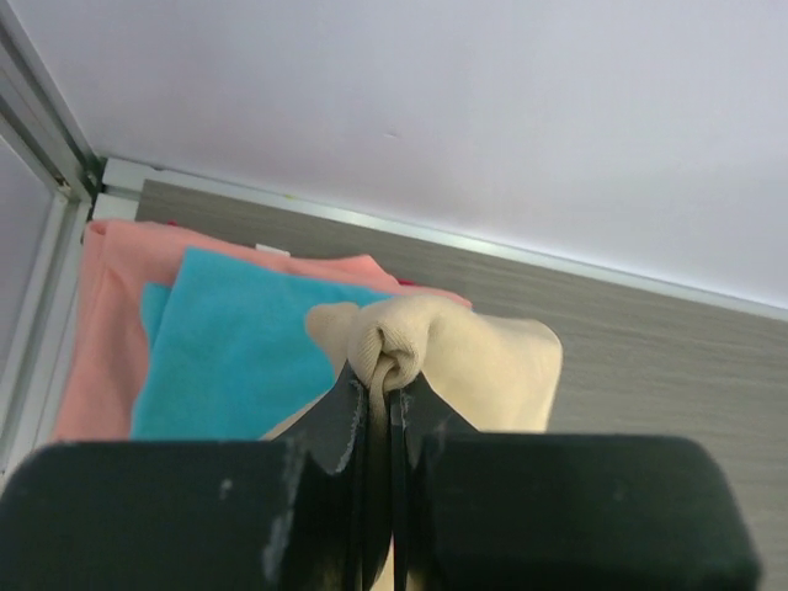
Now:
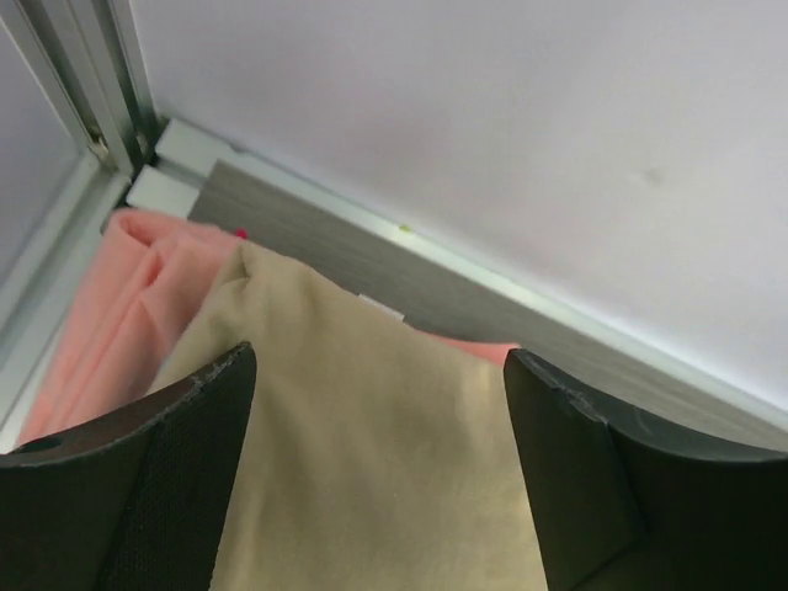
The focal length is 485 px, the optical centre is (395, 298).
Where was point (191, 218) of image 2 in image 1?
[137, 219]
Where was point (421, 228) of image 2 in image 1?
[296, 193]
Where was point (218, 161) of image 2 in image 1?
[146, 180]
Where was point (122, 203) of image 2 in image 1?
[89, 219]
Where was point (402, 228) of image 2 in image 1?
[285, 197]
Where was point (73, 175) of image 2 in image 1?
[51, 210]
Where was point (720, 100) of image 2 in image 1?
[391, 91]
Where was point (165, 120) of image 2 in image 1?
[104, 159]
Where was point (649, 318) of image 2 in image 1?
[467, 219]
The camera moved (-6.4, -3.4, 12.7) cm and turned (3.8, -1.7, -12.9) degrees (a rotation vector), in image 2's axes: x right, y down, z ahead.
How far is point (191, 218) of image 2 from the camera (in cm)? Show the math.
In image 1: (137, 219)
Lens distortion: small
With the camera's turn undone = (137, 219) rotated by (-3.8, 1.7, 12.9) degrees = (178, 200)
Parallax in y = 200 - 218 = -18 px
Pixels from centre = 200 - 298 = -98 px
Depth = (focal length · move down - pixels from centre · move ahead) / parallax = (485 · (-3.4) - (-98) · 12.7) / (-18) = (-1649 - (-1244.6)) / (-18) = -404.4 / (-18) = 22.5 cm
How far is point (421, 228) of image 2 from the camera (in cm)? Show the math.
In image 1: (296, 193)
Lens distortion: small
With the camera's turn undone = (296, 193) rotated by (-3.8, 1.7, 12.9) degrees = (334, 209)
Parallax in x = 334 - 421 = -87 px
Pixels from centre = 334 - 395 = -61 px
Depth = (focal length · move right - pixels from centre · move ahead) / parallax = (485 · (-6.4) - (-61) · 12.7) / (-87) = (-3104 - (-774.7)) / (-87) = -2329.3 / (-87) = 26.8 cm
